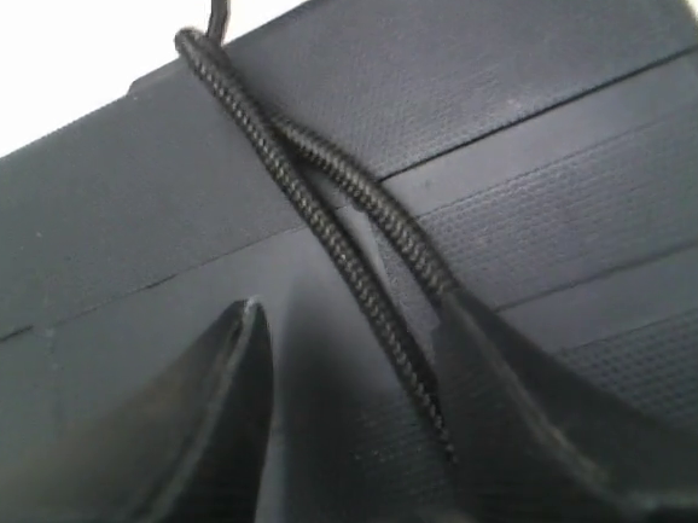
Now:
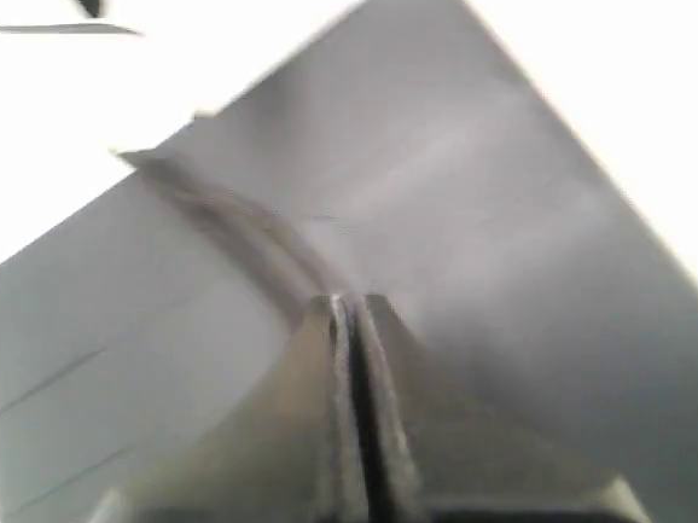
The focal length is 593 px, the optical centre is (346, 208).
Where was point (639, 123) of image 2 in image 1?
out of view
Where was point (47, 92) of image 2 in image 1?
out of view
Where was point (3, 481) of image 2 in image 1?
out of view
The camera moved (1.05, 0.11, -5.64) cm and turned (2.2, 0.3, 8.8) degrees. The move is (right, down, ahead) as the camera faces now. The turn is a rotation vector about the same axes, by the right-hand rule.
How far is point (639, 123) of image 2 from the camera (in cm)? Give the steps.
Match in image 1: out of view, so can't triangulate
Depth: about 21.3 cm
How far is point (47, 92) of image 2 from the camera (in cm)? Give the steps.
Match in image 1: out of view, so can't triangulate
Depth: about 35.9 cm
